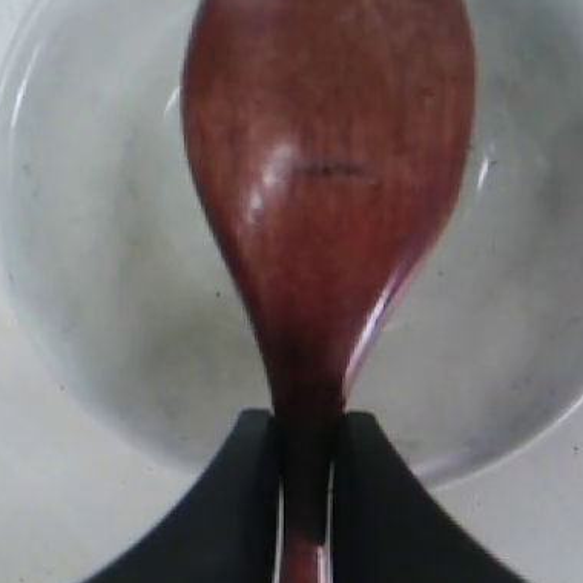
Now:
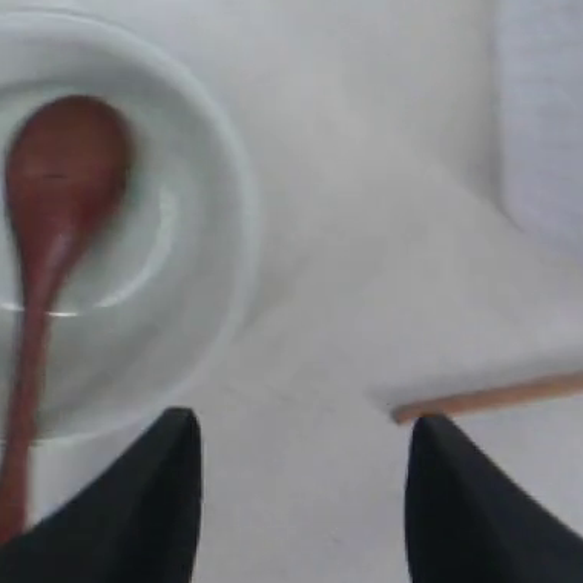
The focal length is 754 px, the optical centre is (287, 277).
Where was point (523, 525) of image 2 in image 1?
on the gripper
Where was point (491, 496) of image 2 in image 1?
on the gripper
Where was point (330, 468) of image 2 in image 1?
out of view
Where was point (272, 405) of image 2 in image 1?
[563, 449]
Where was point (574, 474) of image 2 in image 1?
out of view
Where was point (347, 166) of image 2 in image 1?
out of view
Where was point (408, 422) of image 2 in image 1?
out of view
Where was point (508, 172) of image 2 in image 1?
out of view
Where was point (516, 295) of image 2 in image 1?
out of view
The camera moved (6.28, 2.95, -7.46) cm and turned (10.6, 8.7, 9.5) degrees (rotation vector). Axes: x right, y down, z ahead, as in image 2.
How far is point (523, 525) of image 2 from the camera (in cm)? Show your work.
Match in image 1: it moves with the camera, so can't triangulate
Depth by eye ≈ 8.3 cm
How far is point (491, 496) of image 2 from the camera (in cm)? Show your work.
Match in image 1: it moves with the camera, so can't triangulate
Depth by eye ≈ 9.0 cm
